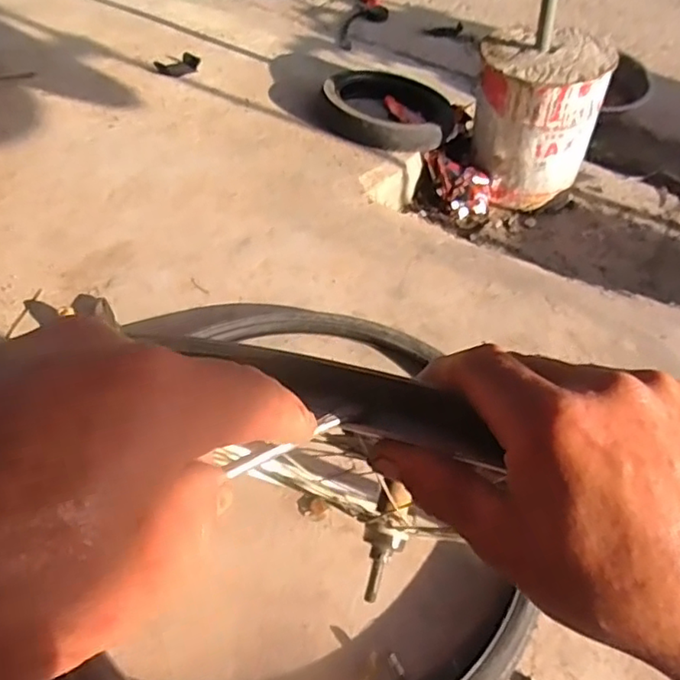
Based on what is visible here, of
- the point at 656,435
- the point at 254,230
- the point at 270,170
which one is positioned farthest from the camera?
the point at 270,170

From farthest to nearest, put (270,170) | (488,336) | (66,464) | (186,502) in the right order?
(270,170) > (488,336) > (186,502) > (66,464)

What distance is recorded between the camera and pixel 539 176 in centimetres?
149.2

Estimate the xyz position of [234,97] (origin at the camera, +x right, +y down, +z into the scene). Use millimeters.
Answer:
(-267, -612, 1522)

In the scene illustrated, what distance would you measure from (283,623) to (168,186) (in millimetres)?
841

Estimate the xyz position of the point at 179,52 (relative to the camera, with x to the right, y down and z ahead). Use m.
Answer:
(-0.456, -0.816, 1.709)

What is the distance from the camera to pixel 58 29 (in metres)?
1.702

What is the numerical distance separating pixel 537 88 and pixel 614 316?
571 millimetres

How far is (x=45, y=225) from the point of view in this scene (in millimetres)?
1097

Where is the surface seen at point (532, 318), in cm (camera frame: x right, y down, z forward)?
(31.0, -3.4, 97.3)

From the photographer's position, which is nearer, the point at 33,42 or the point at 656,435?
the point at 656,435

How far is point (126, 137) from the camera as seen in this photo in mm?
1276

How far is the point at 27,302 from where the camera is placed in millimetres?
975

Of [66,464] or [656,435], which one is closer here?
[66,464]

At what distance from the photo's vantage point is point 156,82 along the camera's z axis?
59.72 inches

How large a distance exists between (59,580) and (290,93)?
1684mm

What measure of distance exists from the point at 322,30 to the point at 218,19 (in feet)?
1.175

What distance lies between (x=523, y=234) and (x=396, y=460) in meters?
1.388

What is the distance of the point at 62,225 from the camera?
1.093 m

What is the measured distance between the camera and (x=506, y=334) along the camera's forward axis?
93.8 centimetres

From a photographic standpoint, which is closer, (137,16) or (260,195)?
(260,195)

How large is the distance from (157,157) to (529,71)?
82.7cm

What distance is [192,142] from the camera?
4.152 feet
